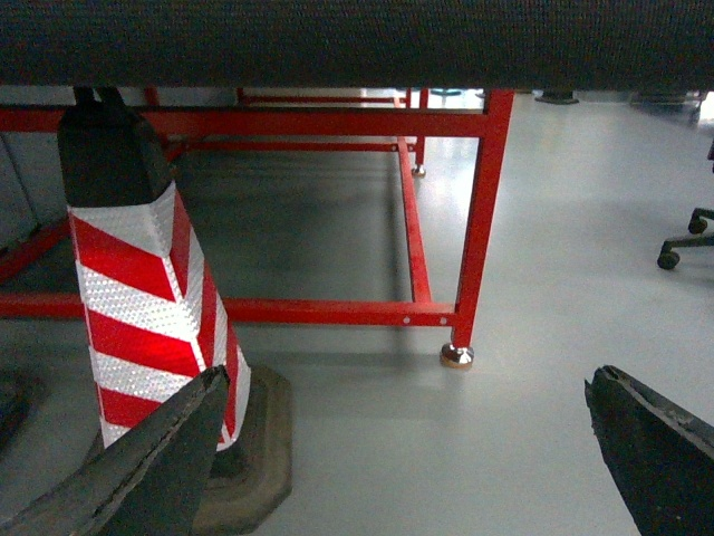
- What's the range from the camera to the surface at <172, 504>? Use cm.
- 8.0 centimetres
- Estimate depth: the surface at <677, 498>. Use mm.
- 74 millimetres
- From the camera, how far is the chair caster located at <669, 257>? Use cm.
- 141.9 centimetres
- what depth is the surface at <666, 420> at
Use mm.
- 77 millimetres
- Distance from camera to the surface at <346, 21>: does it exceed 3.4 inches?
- yes
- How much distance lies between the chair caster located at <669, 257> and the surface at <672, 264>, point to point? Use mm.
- 25 millimetres
